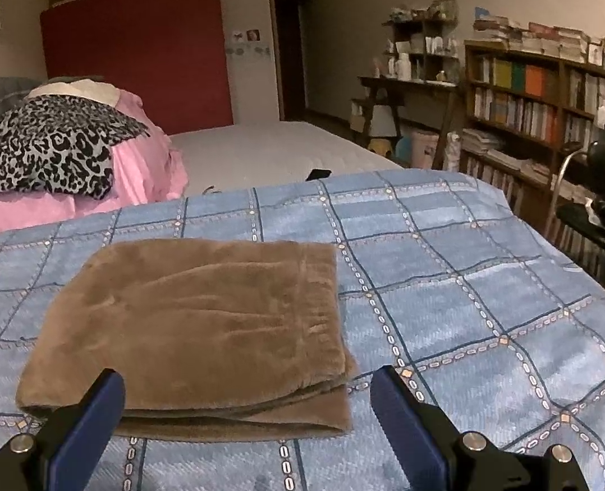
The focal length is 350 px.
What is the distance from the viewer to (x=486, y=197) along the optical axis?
0.670 metres

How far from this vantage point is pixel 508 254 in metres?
0.480

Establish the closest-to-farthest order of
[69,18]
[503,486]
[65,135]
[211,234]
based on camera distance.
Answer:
[503,486], [211,234], [65,135], [69,18]

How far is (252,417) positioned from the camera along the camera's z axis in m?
0.240

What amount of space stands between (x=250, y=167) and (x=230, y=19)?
2.655 metres

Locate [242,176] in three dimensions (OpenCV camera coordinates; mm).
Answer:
(-248, -295, 1426)

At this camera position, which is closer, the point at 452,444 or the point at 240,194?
the point at 452,444

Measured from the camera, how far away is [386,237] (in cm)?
53.4

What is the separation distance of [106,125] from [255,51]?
2966 mm

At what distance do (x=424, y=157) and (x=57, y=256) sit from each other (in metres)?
2.734

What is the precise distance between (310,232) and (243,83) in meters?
3.408

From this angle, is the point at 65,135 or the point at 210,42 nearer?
the point at 65,135

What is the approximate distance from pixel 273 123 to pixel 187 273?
8.211ft

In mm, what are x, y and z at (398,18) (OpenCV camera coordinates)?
(974, -2109, 2621)

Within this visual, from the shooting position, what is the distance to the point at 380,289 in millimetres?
424

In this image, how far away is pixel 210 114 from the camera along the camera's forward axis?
10.218 feet

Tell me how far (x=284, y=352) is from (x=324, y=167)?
4.287 feet

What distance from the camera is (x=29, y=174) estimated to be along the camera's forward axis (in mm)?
780

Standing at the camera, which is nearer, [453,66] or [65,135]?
[65,135]

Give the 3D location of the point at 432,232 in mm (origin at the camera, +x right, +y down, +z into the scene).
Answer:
(215, -24, 542)

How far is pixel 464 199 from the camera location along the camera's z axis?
2.070 feet

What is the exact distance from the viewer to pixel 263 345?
0.866ft

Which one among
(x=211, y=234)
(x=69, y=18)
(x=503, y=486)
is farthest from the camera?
(x=69, y=18)
